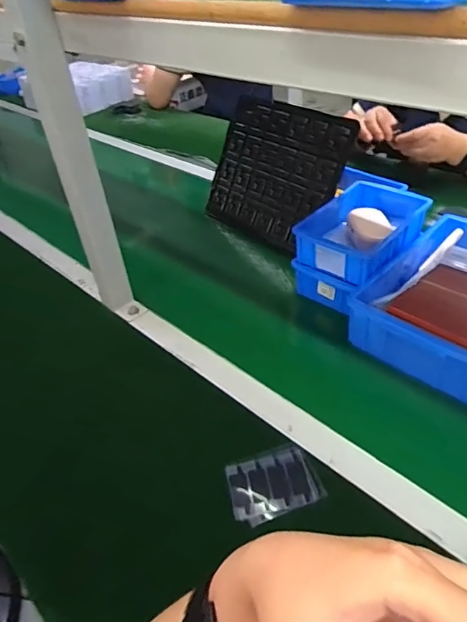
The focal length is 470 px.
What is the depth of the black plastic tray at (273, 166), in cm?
90.8
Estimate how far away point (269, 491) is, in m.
0.514
